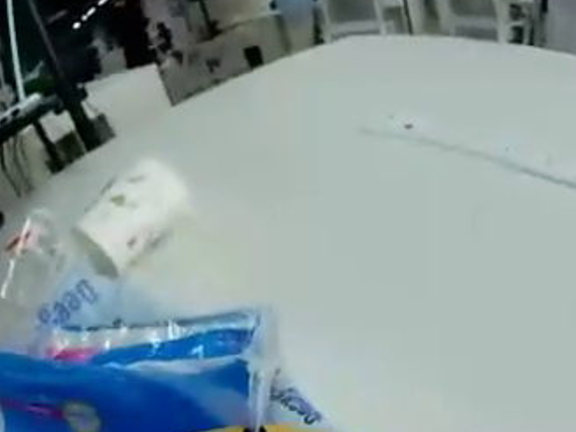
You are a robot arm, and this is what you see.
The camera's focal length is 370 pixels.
From end to end, how long is the white paper cup at (141, 204)? [centimetres]
9.0 centimetres
How far is the white paper cup at (141, 204) from where the picture was taken? [centimetres]
26.8 centimetres
